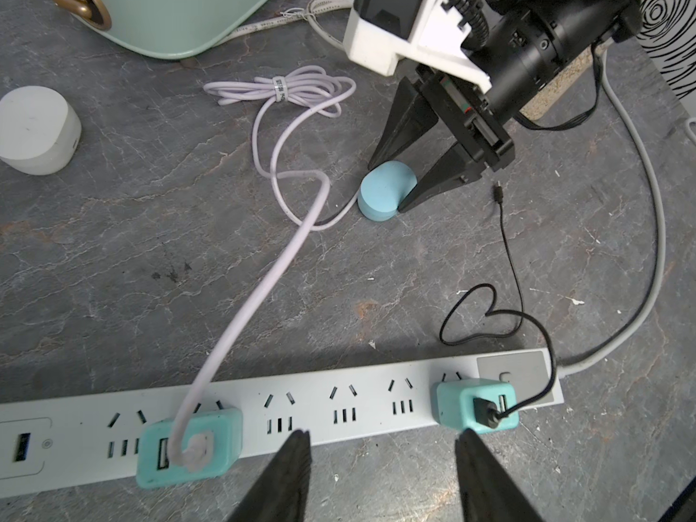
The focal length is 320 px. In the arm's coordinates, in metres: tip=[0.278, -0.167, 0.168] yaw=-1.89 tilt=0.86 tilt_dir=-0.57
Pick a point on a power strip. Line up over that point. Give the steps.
Power strip: pixel (5, 450)
Spot straight below the gripper: (326, 408)
Gap right in the image ≈ -0.167 m
Gap up in the image ≈ -0.016 m
Image right, in the arm's axes = (cos(yaw), sin(yaw)) = (cos(-1.89), sin(-1.89)) = (-0.314, -0.949)
Image up, in the arm's axes = (-sin(yaw), cos(yaw)) = (0.949, -0.314)
Move = gap right × image right + gap up × image up = -0.167 × (-0.314, -0.949) + (-0.016) × (0.949, -0.314) = (0.037, 0.164) m
New position = tip + move = (0.278, -0.167) + (0.037, 0.164) = (0.315, -0.003) m
Distance to move = √(0.037² + 0.164²) = 0.168 m
Lined up before moving (within 0.02 m)? 0.168 ≥ 0.02, so no
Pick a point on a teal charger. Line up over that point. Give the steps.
Teal charger: pixel (456, 392)
Spot straight below the gripper: (326, 408)
Gap right in the image ≈ 0.075 m
Gap up in the image ≈ 0.009 m
Image right, in the arm's axes = (cos(yaw), sin(yaw)) = (cos(-1.89), sin(-1.89)) = (-0.314, -0.949)
Image up, in the arm's axes = (-sin(yaw), cos(yaw)) = (0.949, -0.314)
Move = gap right × image right + gap up × image up = 0.075 × (-0.314, -0.949) + 0.009 × (0.949, -0.314) = (-0.015, -0.074) m
New position = tip + move = (0.278, -0.167) + (-0.015, -0.074) = (0.263, -0.241) m
Distance to move = √((-0.015)² + (-0.074)²) = 0.076 m
Lined up before moving (within 0.02 m)? 0.076 ≥ 0.02, so no
